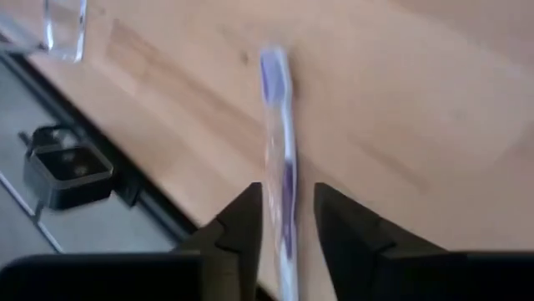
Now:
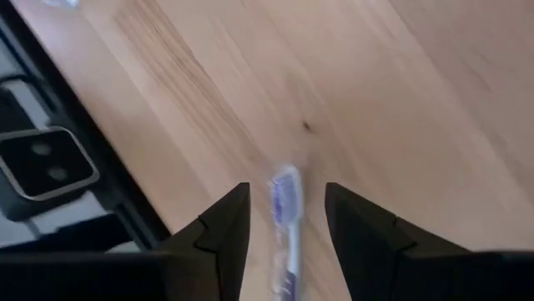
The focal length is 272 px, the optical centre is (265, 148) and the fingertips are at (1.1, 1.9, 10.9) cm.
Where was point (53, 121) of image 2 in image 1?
[80, 144]
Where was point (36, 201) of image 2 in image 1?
[65, 187]
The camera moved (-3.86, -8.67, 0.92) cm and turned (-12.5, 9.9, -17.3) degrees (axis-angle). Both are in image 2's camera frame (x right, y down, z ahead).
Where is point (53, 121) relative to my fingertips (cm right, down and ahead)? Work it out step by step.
Match in image 1: (80, 144)
Lens distortion: small
With the camera's turn undone = (80, 144) rotated by (12.5, -9.9, 17.3) degrees = (10, 3)
Disparity in y = 3 - 121 = -118 px
Pixels from centre = 3 - 148 = -145 px
Depth = (focal length * move down - pixels from centre * move ahead) / disparity = (272 * (-8.67) - (-145) * 0.92) / (-118) = (-2358.24 - (-133.4)) / (-118) = -2224.84 / (-118) = 18.9 cm
Right of the camera: about -14.9 cm
Down from the camera: about -1.9 cm
From the fingertips = (right, down, depth) - fingertips = (-14.9, -1.9, 18.9) - (1.1, 1.9, 10.9) = (-16.0, -3.8, 8.0) cm
Between the fingers? no
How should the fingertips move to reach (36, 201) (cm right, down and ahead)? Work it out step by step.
Match in image 1: (65, 187)
Lens distortion: small
With the camera's turn undone = (65, 187) rotated by (12.5, -9.9, 17.3) degrees = (-17, 49)
Disparity in y = 49 - 201 = -152 px
Pixels from centre = 49 - 148 = -99 px
Depth = (focal length * move down - pixels from centre * move ahead) / disparity = (272 * (-8.67) - (-99) * 0.92) / (-152) = (-2358.24 - (-91.08)) / (-152) = -2267.16 / (-152) = 14.9 cm
Right of the camera: about -12.7 cm
Down from the camera: about 3.0 cm
From the fingertips = (right, down, depth) - fingertips = (-12.7, 3.0, 14.9) - (1.1, 1.9, 10.9) = (-13.8, 1.1, 4.0) cm
Between the fingers? no
